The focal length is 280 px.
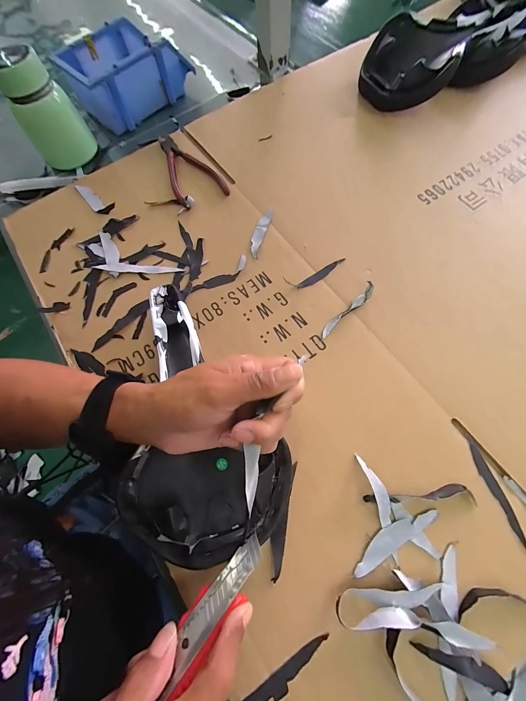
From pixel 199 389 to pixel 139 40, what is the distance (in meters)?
0.58

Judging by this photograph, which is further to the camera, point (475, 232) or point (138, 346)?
point (475, 232)

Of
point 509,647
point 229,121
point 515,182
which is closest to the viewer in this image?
point 509,647

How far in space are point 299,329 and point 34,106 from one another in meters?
0.46

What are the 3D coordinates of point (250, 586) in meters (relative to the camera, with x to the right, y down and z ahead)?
(-0.011, 0.200, 0.236)

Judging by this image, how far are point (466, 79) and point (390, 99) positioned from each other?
13.2 centimetres

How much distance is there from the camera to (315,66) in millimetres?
468

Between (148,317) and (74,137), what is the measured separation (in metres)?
0.32

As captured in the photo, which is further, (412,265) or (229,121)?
(229,121)

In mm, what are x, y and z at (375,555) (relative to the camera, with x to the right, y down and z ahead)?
(95, 174, 237)

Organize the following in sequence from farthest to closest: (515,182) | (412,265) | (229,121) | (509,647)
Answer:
(229,121), (515,182), (412,265), (509,647)

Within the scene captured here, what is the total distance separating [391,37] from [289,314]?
1.515 ft

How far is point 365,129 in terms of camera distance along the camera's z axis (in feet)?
1.36

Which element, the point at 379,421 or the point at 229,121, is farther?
the point at 229,121

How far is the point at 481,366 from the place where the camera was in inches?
11.90

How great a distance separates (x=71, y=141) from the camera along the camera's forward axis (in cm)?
41.9

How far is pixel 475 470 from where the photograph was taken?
258mm

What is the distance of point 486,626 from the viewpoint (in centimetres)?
21.4

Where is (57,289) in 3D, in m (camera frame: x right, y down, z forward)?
(-0.258, -0.076, 0.348)

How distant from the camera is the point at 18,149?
1.791 ft

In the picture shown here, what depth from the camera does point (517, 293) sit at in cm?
32.8

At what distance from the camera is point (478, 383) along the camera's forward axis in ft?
0.97

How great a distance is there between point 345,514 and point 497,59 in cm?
65.3
